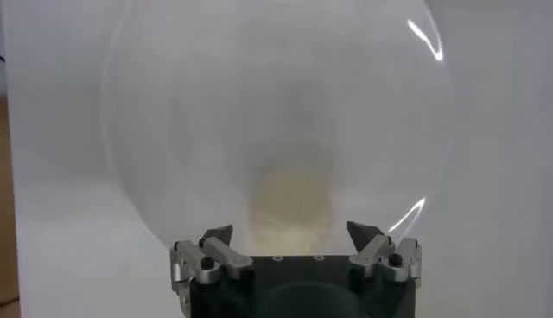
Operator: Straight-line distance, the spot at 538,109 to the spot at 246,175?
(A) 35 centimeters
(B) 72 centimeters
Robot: (A)
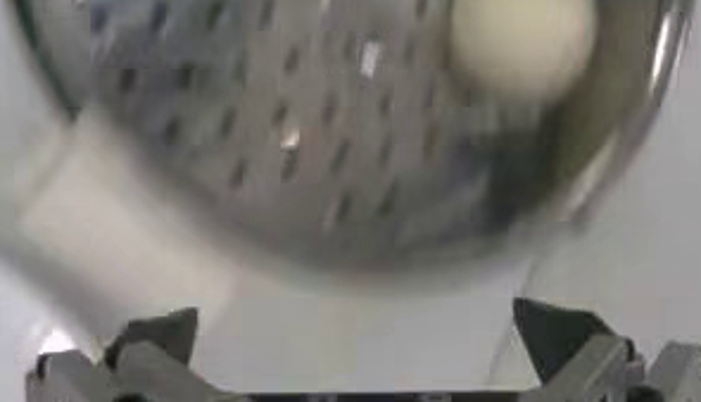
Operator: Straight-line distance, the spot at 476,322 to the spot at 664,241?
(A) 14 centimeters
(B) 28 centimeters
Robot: (A)
